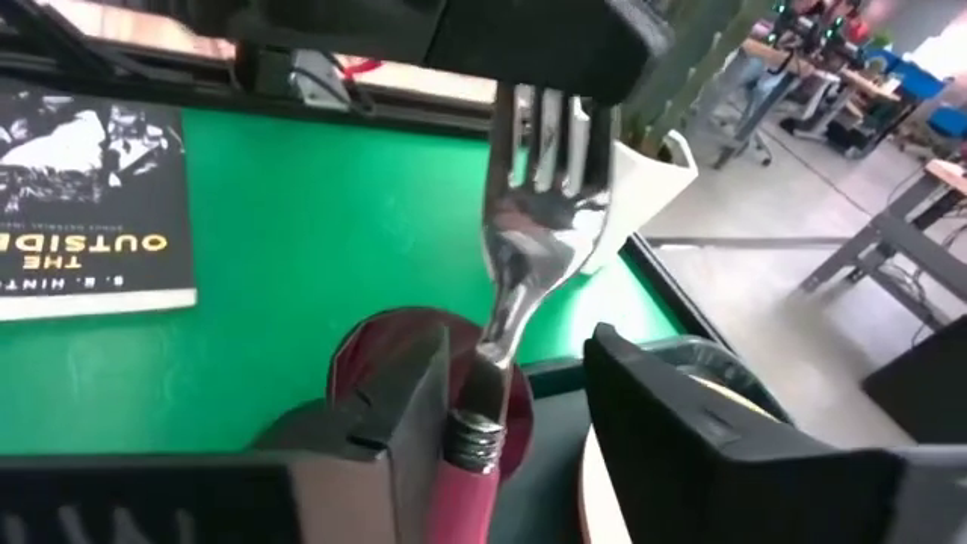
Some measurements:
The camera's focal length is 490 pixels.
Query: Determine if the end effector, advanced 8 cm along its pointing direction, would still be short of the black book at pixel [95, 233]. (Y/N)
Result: Y
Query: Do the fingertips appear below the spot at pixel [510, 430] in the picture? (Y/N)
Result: N
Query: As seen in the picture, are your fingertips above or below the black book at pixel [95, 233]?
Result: below
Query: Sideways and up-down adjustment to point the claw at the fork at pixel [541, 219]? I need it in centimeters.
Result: 0 cm right and 3 cm up
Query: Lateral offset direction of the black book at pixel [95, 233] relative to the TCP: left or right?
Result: left
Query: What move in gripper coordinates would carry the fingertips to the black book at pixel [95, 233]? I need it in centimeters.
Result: 26 cm left, 3 cm down and 21 cm forward
